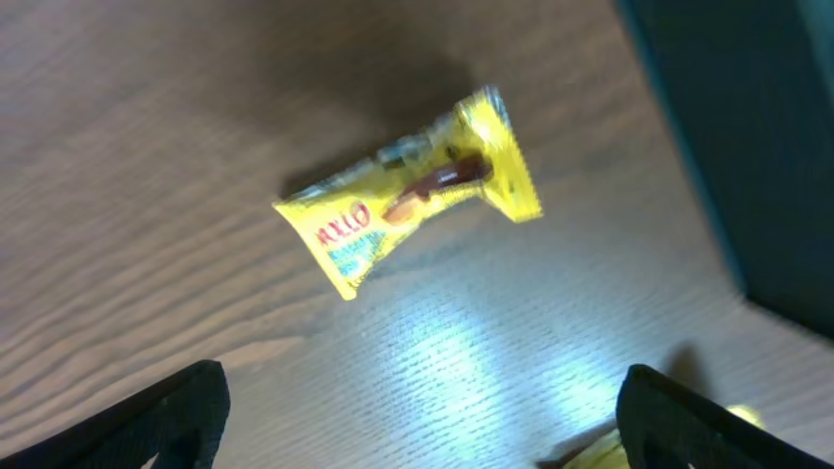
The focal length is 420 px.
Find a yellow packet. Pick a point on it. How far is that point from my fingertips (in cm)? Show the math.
Where the fingertips would meet: at (415, 384), depth ≈ 9.5 cm
Yellow packet: at (357, 213), depth ≈ 17.0 cm
Forward = object depth - fingertip depth = 17.0 - 9.5 = 7.5 cm
Right of the fingertips ≈ -2.4 cm
Down from the fingertips ≈ -4.3 cm
Total distance = √(forward² + right² + down²) = √(7.5² + (-2.4)² + (-4.3)²) = 9.0 cm
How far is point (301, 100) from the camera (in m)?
0.197
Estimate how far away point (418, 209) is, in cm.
16.9
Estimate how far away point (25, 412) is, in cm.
23.2
